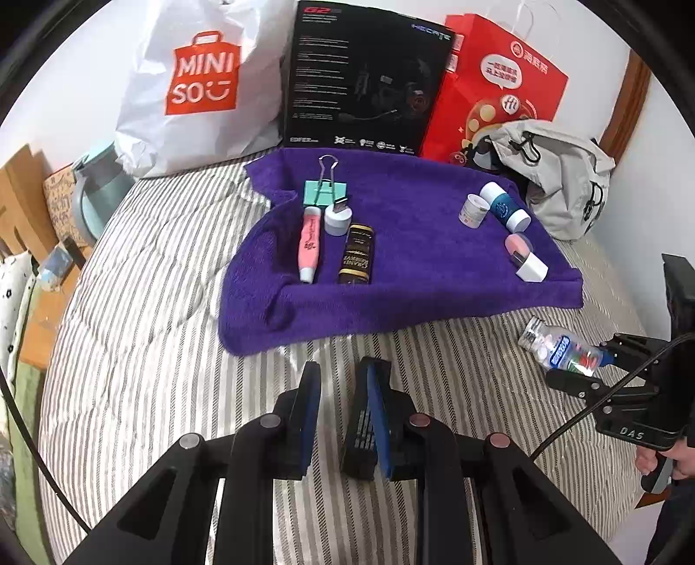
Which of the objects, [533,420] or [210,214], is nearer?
[533,420]

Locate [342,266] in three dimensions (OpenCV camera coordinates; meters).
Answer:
(-0.001, -0.027, 0.206)

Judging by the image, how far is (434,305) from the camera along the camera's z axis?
0.603 feet

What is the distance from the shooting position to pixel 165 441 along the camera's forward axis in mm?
126

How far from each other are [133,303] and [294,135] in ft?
0.990

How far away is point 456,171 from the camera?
1.014 ft

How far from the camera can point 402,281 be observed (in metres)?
0.218

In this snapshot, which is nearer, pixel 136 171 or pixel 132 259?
pixel 132 259

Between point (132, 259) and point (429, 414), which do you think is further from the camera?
point (132, 259)

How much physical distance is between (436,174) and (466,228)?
0.298 ft

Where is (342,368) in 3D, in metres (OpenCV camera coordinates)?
(0.000, 0.045, 0.174)

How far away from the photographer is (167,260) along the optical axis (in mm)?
207

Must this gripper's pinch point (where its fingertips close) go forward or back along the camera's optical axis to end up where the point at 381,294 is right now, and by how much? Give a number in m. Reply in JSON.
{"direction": "forward", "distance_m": 0.039}

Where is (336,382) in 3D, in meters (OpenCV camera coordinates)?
(-0.004, 0.053, 0.168)

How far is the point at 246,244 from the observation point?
0.168 metres

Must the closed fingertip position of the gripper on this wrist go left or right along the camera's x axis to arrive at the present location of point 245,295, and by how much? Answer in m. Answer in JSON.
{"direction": "left", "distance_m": 0.057}

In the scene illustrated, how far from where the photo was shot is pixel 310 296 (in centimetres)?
16.1

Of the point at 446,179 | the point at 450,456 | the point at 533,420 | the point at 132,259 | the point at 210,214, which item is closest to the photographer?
the point at 450,456

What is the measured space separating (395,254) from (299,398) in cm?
17.5

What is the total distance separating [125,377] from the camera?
0.468ft

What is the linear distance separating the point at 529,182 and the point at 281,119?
39.8 centimetres

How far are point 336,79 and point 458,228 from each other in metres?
0.249

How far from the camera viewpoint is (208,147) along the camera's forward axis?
259mm

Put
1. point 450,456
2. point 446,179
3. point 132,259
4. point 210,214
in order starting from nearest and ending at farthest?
point 450,456
point 132,259
point 210,214
point 446,179

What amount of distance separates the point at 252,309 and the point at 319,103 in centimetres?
30.6

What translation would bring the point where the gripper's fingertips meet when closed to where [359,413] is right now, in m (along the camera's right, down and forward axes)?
(0.010, 0.033, 0.020)

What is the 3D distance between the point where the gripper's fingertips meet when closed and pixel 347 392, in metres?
0.042
